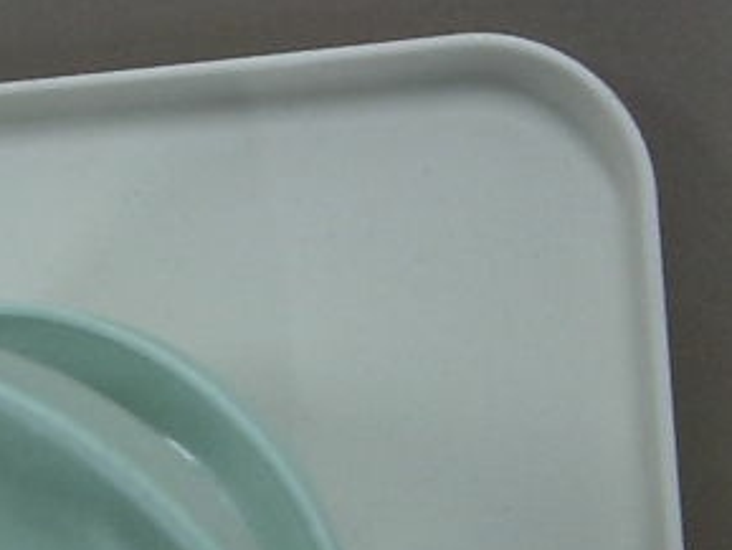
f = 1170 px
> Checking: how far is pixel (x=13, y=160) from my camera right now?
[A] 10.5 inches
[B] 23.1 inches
A
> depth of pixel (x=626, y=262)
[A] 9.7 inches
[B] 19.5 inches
A
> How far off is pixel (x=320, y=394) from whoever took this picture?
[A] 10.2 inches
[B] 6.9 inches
A
